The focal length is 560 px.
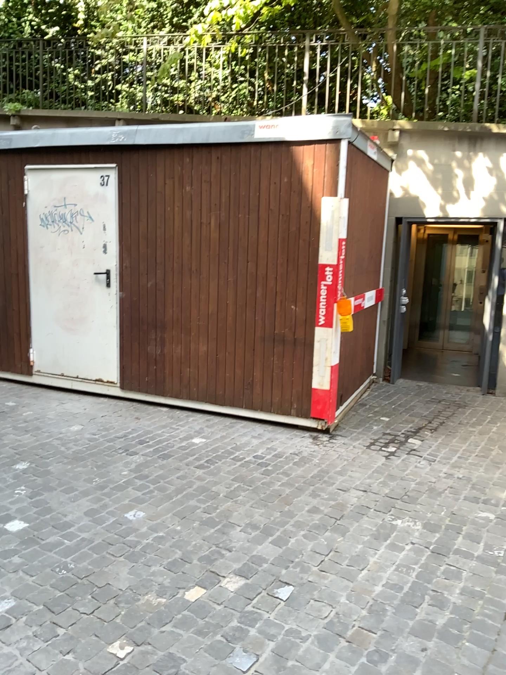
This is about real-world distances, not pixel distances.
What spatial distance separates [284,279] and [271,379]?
33.4 inches

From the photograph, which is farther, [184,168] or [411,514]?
[184,168]

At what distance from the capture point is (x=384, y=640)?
87.1 inches

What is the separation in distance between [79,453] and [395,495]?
2.17 m

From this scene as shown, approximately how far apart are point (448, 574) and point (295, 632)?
0.88m

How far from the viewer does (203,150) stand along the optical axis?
4.68 m

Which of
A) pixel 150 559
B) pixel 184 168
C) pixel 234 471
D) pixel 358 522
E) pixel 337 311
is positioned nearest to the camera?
pixel 150 559

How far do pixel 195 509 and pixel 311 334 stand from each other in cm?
180

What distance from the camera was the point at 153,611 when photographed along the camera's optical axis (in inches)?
92.2

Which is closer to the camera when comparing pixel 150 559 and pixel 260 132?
pixel 150 559

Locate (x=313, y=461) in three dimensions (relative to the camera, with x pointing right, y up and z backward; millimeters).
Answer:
(424, -896, -4004)

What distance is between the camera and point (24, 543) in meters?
2.81

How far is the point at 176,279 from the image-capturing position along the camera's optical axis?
4.91m

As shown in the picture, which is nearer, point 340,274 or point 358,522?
point 358,522

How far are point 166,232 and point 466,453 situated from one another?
304 centimetres

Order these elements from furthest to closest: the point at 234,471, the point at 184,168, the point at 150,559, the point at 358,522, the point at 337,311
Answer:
the point at 184,168 > the point at 337,311 > the point at 234,471 > the point at 358,522 > the point at 150,559

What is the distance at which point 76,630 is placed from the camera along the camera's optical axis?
2.22 meters

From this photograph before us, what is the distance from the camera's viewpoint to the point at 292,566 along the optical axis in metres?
2.69

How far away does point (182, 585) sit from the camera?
8.28 ft

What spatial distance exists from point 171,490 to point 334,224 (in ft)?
7.92

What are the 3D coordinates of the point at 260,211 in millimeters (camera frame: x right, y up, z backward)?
(55, 1004, -4535)

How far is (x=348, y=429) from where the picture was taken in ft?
15.5

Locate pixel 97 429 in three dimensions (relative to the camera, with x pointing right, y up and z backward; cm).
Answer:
(-124, -75, -447)
